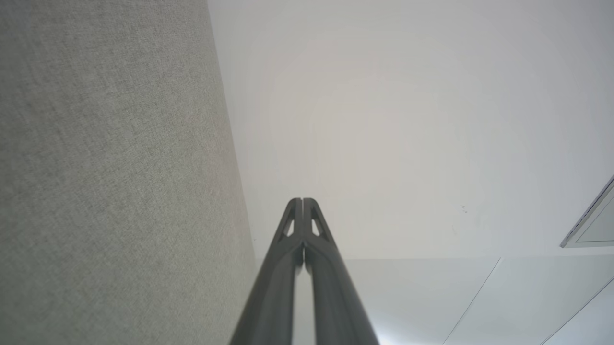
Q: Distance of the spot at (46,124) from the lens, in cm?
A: 11.6 cm
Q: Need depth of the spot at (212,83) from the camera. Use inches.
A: 12.5 in
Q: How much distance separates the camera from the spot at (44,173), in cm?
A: 11.5 cm
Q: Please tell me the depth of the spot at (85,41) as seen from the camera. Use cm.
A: 13.6 cm
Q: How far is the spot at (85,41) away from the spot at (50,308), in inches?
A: 6.1 in
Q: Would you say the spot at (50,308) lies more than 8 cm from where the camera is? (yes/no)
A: yes
